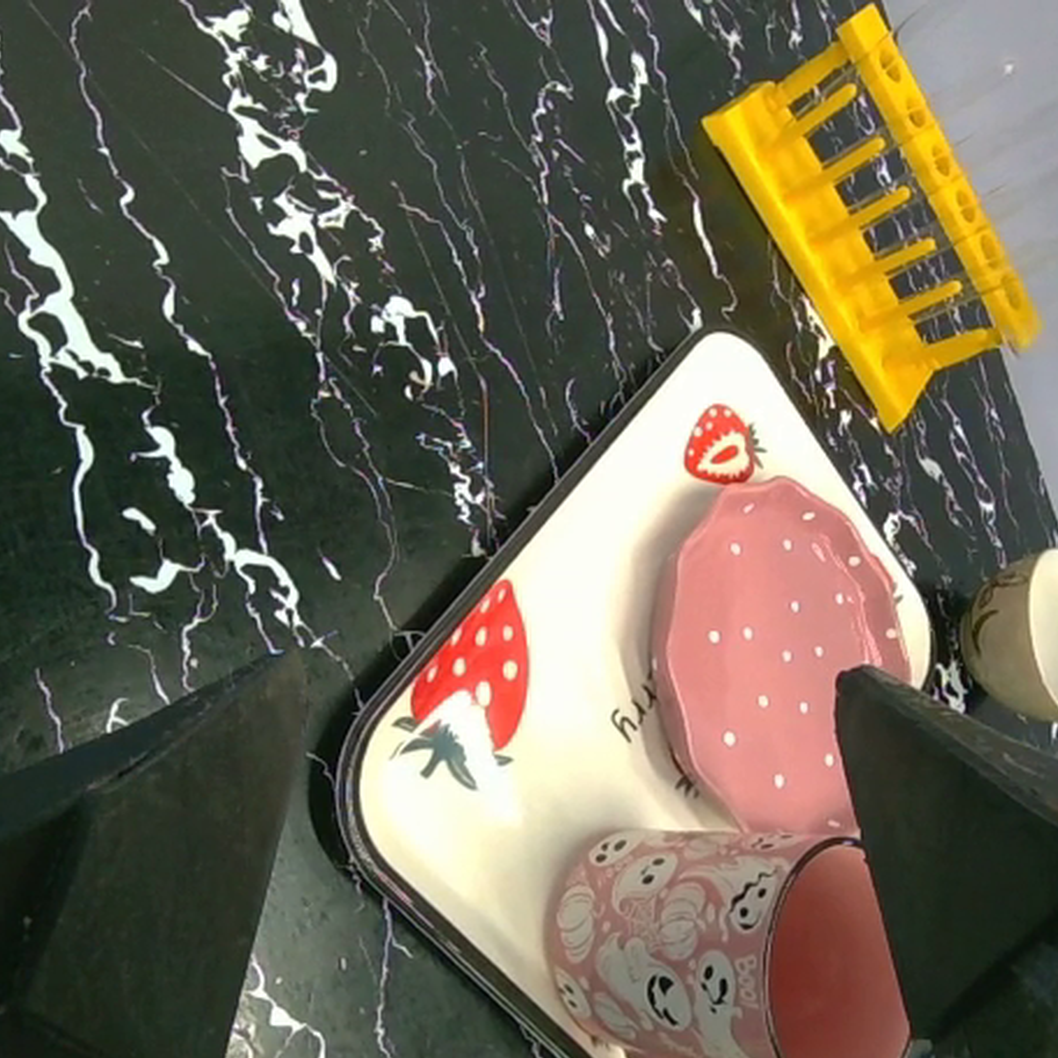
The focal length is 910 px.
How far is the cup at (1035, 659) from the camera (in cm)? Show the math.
Actual size ~ 10.6 cm
Edge pixels: (1035, 555), (1035, 718)
Apparent size = 718 - 555 = 163 px
Distance = focal length * actual size / apparent size = 910 * 10.6 / 163 = 59.2 cm
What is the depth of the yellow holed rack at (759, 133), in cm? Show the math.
Actual size ~ 21.2 cm
Edge pixels: (793, 73), (966, 359)
Apparent size = sqrt((966 - 793)**2 + (359 - 73)**2) = 334 px
Distance = focal length * actual size / apparent size = 910 * 21.2 / 334 = 57.8 cm
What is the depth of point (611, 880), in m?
0.35
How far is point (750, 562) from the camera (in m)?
0.48
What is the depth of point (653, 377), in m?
0.46
